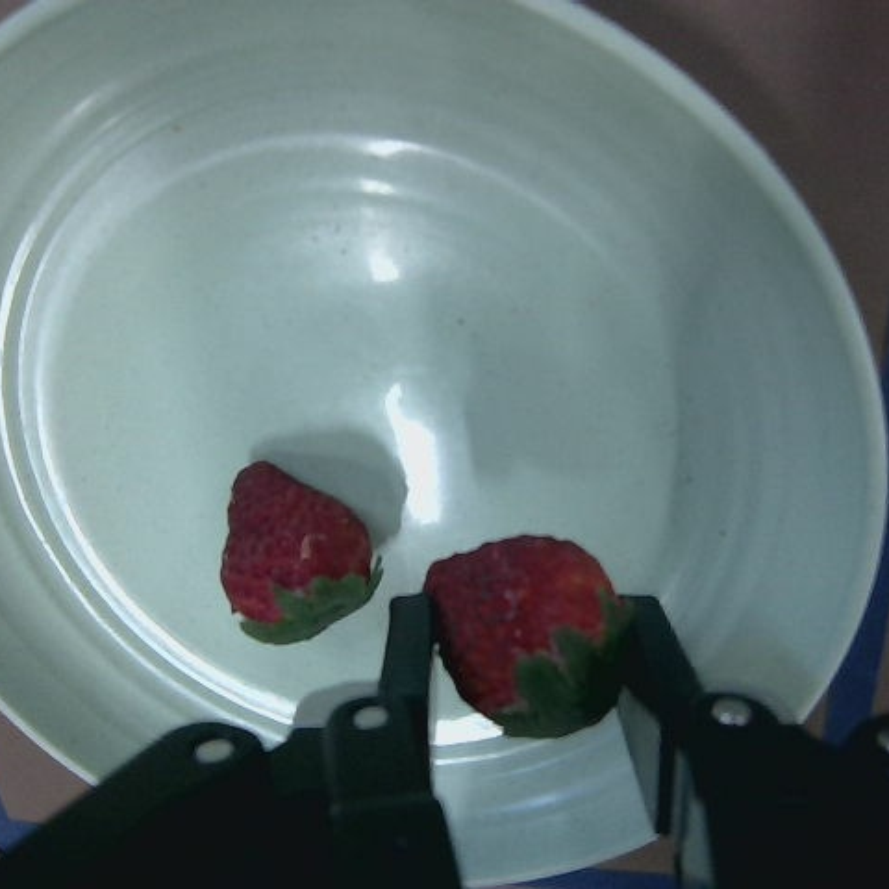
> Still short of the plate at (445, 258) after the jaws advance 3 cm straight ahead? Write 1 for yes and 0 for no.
0
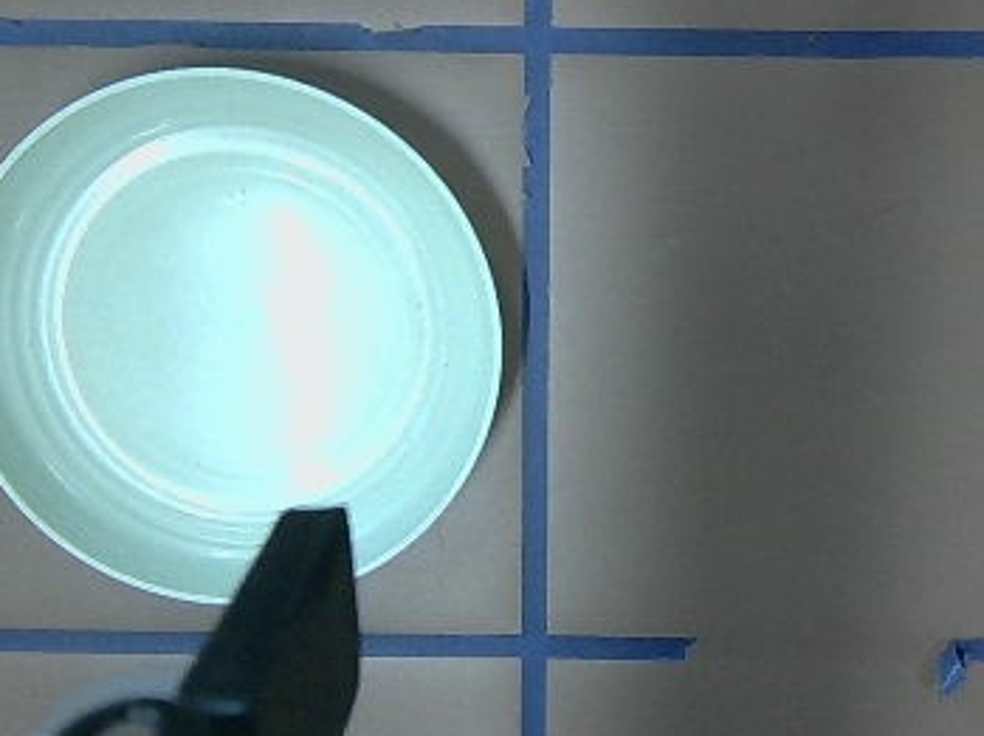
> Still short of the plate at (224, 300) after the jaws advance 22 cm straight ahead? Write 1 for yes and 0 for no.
1
